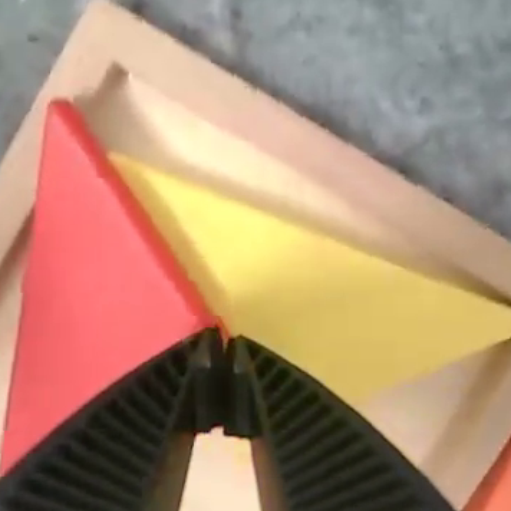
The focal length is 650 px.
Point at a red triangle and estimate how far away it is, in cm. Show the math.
Pixel: (111, 300)
Edges: (22, 285), (207, 310)
Size in the image = √((207 − 22)² + (310 − 285)²) = 187 px
Physical size ≈ 4.0 cm
Depth = focal length × physical size / size in the image = 650 × 4.0 / 187 = 13.9 cm
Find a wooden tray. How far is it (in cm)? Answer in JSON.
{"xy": [160, 104], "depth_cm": 13.6}
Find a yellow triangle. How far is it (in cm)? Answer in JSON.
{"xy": [366, 325], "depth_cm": 13.7}
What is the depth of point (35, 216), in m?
0.14
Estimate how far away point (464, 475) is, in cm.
14.3
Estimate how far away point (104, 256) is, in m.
0.13
